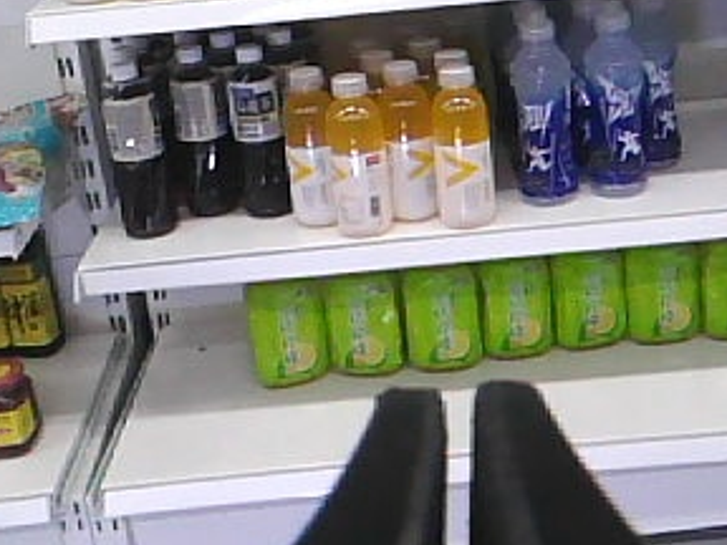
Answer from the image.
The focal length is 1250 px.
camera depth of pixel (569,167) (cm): 148.1
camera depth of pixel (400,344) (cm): 165.8
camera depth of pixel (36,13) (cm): 134.1
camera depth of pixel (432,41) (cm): 151.6
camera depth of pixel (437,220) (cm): 147.8
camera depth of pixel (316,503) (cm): 154.0
